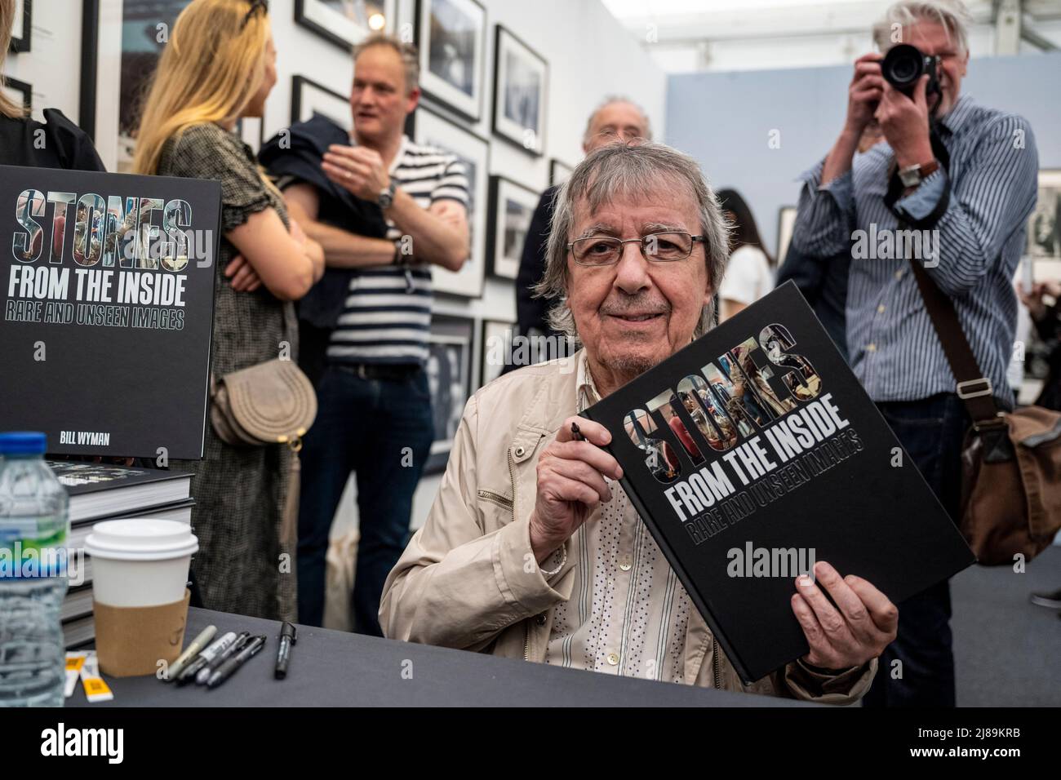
(1) how long the coffee cup lid is?
Options: 1.6 inches | 3.5 inches
Solution: 3.5 inches
(2) At what distance from the camera does the black book cover seen at <771, 476> appear?
Options: 45.2 inches | 84.0 inches
Solution: 45.2 inches
(3) What size is the man's eyeglasses seen at <648, 247> along its longest edge?
Options: 1.3 inches | 2.8 inches | 5.8 inches | 12.1 inches
Solution: 5.8 inches
(4) For this image, determine the depth of the white coffee cup.
Options: 22.5 inches | 39.5 inches | 7.3 inches | 12.9 inches
Solution: 39.5 inches
(5) The cardboard cup sleeve — depth?
Options: 40.0 inches | 58.8 inches
Solution: 40.0 inches
